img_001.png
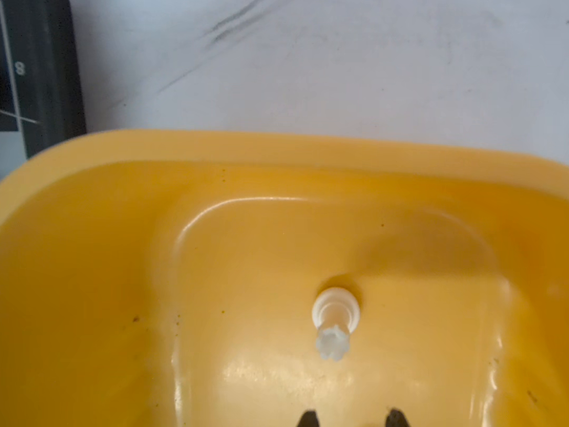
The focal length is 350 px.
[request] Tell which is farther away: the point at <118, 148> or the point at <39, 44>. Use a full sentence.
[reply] Of the point at <118, 148> and the point at <39, 44>, the one sitting further away is the point at <39, 44>.
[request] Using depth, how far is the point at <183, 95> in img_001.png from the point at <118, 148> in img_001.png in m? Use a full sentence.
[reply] The 3D distance between the point at <183, 95> in img_001.png and the point at <118, 148> in img_001.png comes to 0.070 m.
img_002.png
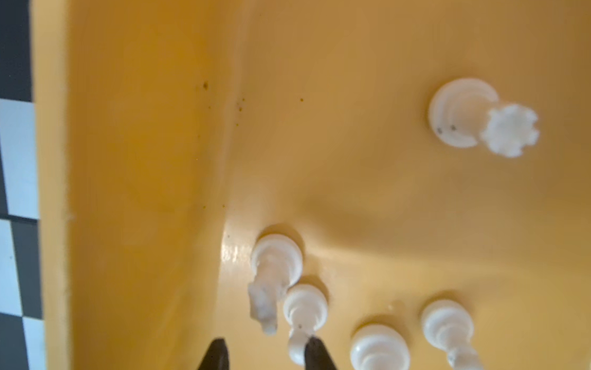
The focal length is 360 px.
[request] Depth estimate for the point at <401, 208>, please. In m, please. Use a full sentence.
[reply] In this image, the depth of the point at <401, 208> is roughly 0.118 m.
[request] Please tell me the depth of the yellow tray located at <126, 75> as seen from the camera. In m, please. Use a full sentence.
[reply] As far as I can tell, the yellow tray located at <126, 75> is 0.060 m from the camera.
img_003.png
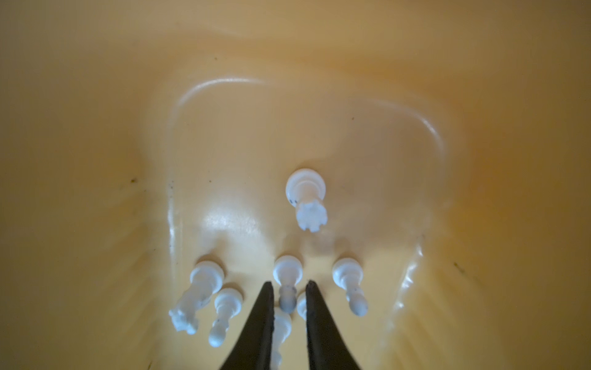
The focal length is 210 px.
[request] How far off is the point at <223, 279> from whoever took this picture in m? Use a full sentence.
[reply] In this image, the depth of the point at <223, 279> is roughly 0.116 m.
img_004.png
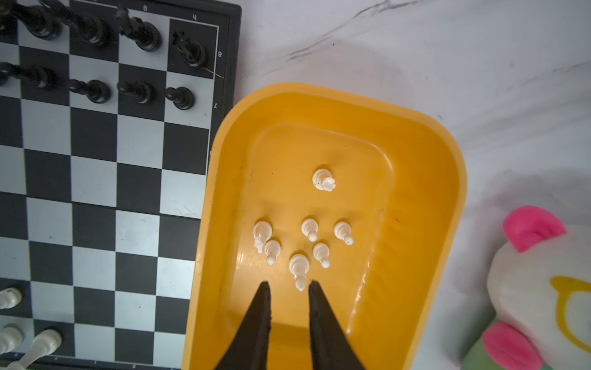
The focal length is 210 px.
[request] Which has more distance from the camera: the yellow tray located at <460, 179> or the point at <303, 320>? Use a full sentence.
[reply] Comparing the yellow tray located at <460, 179> and the point at <303, 320>, the more distant object is the point at <303, 320>.
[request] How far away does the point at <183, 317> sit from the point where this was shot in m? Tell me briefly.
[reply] The depth of the point at <183, 317> is 0.191 m.
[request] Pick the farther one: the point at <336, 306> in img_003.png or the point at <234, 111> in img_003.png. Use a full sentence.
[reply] In terms of distance to the camera, between the point at <336, 306> in img_003.png and the point at <234, 111> in img_003.png the larger belongs to the point at <336, 306> in img_003.png.
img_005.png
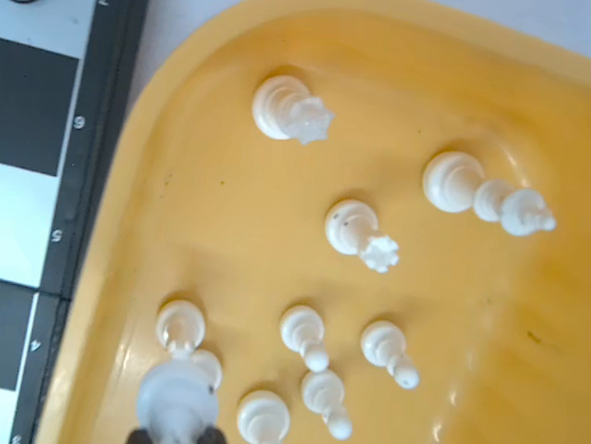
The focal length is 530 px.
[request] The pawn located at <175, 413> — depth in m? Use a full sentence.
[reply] The pawn located at <175, 413> has a depth from the camera of 0.095 m.
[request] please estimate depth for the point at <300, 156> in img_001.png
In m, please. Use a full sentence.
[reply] The z-distance from the camera to the point at <300, 156> in img_001.png is 0.066 m.
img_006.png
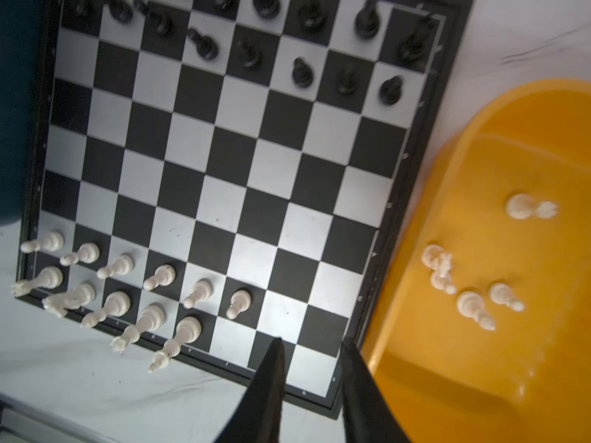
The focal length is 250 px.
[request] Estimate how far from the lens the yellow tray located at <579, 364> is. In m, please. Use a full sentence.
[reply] The distance from the camera to the yellow tray located at <579, 364> is 0.174 m.
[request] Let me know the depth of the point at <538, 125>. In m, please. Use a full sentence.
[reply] The z-distance from the camera to the point at <538, 125> is 0.153 m.
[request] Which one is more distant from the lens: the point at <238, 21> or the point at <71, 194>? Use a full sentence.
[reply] Between the point at <238, 21> and the point at <71, 194>, the one lying at greater depth is the point at <71, 194>.
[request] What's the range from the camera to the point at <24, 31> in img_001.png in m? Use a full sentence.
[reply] The estimated depth of the point at <24, 31> in img_001.png from the camera is 0.125 m.
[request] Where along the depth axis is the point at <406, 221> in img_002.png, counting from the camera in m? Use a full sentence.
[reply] The distance from the camera to the point at <406, 221> in img_002.png is 0.119 m.
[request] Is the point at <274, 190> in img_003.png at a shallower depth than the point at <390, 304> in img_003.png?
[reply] Yes
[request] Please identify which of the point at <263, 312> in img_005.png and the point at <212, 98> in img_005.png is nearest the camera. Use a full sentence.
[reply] Between the point at <263, 312> in img_005.png and the point at <212, 98> in img_005.png, the one that comes first in depth is the point at <212, 98> in img_005.png.
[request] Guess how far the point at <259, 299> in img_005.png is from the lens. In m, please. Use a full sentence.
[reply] The z-distance from the camera to the point at <259, 299> in img_005.png is 0.200 m.
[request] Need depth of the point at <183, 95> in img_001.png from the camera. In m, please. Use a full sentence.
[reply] The point at <183, 95> in img_001.png is at a depth of 0.138 m.
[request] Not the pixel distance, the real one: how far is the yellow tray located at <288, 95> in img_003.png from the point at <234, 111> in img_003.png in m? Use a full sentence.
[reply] A string stretched from the yellow tray located at <288, 95> in img_003.png to the point at <234, 111> in img_003.png would measure 0.023 m.
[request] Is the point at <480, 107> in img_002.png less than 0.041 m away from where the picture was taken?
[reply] No
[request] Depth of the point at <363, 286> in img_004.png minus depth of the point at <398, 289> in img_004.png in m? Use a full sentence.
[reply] Compared with the point at <398, 289> in img_004.png, the point at <363, 286> in img_004.png is farther from the lens by 0.038 m.
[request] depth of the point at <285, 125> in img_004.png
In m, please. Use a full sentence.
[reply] From the lens, the point at <285, 125> in img_004.png is about 0.182 m away.
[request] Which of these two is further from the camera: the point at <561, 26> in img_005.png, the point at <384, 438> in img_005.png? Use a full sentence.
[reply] From the camera's viewpoint, the farther of the point at <561, 26> in img_005.png and the point at <384, 438> in img_005.png is the point at <384, 438> in img_005.png.
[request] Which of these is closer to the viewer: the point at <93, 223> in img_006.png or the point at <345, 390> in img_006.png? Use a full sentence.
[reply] From the camera's viewpoint, the closer of the point at <93, 223> in img_006.png and the point at <345, 390> in img_006.png is the point at <345, 390> in img_006.png.
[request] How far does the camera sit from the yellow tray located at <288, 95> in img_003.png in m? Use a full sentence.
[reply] Seen from the camera, the yellow tray located at <288, 95> in img_003.png lies at a depth of 0.086 m.
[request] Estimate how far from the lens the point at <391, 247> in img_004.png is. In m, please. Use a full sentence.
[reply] Measured from the camera, the point at <391, 247> in img_004.png is 0.186 m away.
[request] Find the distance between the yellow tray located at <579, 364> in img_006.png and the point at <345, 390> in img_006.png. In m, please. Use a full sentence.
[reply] The distance from the yellow tray located at <579, 364> in img_006.png to the point at <345, 390> in img_006.png is 0.222 m.
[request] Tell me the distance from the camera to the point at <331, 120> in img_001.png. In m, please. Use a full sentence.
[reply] The point at <331, 120> in img_001.png sits 0.128 m from the camera.
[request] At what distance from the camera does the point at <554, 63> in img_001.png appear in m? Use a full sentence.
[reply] The distance from the camera to the point at <554, 63> in img_001.png is 0.108 m.
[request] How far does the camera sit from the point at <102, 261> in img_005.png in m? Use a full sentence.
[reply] In camera coordinates, the point at <102, 261> in img_005.png has a depth of 0.116 m.
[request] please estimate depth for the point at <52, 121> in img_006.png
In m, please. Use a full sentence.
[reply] The camera is separated from the point at <52, 121> in img_006.png by 0.219 m.
